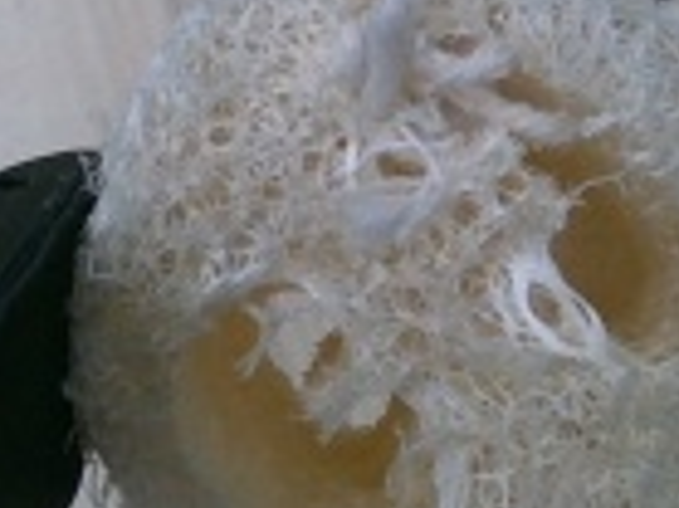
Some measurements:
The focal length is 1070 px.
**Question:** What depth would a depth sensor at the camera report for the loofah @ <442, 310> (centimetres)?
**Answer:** 7.4 cm

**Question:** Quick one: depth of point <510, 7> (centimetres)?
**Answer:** 7.6 cm

